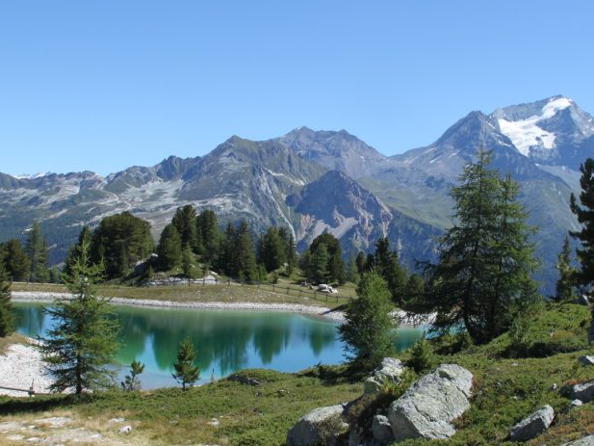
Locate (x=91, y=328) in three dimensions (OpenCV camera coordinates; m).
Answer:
(-10.93, 5.68, 30.18)

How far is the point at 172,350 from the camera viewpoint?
70103 mm

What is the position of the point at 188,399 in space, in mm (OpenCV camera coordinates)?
(-5709, 9298, 29624)

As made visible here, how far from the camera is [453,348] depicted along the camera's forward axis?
34.0 meters

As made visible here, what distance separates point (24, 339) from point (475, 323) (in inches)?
1924

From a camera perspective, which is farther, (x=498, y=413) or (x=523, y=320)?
(x=523, y=320)

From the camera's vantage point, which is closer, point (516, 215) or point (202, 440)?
point (202, 440)

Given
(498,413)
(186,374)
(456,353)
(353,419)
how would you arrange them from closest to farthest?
(498,413) < (353,419) < (456,353) < (186,374)

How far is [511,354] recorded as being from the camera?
2610 centimetres

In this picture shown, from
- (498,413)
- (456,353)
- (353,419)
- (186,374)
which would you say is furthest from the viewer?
(186,374)

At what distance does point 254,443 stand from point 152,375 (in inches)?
1519

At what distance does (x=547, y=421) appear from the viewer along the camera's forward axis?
1407 centimetres

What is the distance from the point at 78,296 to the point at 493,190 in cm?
2492

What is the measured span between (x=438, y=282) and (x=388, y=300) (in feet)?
16.1

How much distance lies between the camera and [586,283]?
42.5 m

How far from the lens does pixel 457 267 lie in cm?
3479

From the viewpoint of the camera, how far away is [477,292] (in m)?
34.9

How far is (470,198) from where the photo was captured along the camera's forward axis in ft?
112

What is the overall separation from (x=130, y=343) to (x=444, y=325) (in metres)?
49.5

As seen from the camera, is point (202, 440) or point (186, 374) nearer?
point (202, 440)

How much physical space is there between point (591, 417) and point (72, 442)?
18.1 metres

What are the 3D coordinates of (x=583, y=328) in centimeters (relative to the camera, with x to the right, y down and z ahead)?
(1596, 590, 3074)

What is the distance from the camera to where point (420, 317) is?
38355 millimetres
